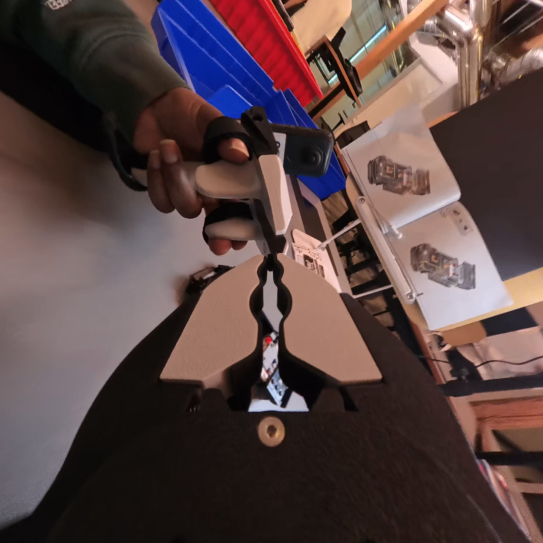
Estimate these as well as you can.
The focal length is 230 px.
Does the spot at column 200, row 25 appear closer to the camera than the red bin seen at column 264, row 38 in this picture? Return a boolean.
=> true
how far is the spot at column 166, row 389 from the spot at column 477, row 210 in real life
I need it in cm. Use a full sentence.
=> The spot at column 477, row 210 and the spot at column 166, row 389 sit about 49.5 cm from each other.
How do the spot at column 460, row 292 and the spot at column 364, row 348 compare, which is closer to the camera? Use a full sentence.
=> From the camera's viewpoint, the closer of the spot at column 460, row 292 and the spot at column 364, row 348 is the spot at column 364, row 348.
The spot at column 166, row 389 — depth? I need it in cm. Use a full sentence.
=> Measured from the camera, the spot at column 166, row 389 is 6.2 cm away.
Which one is farther, camera-wise: the spot at column 477, row 210 or the spot at column 121, row 76? Use a full sentence.
=> Of the two, the spot at column 477, row 210 and the spot at column 121, row 76, the farther is the spot at column 477, row 210.
Checking: how far is the spot at column 219, row 244 from my camera right now? I need it in cm. Use a full sentence.
=> The distance between the camera and the spot at column 219, row 244 comes out to 17.7 cm.
distance from the spot at column 200, row 25 to the red bin seen at column 264, row 38? I need it in cm. Use a full sentence.
=> The 3D distance between the spot at column 200, row 25 and the red bin seen at column 264, row 38 comes to 33.5 cm.
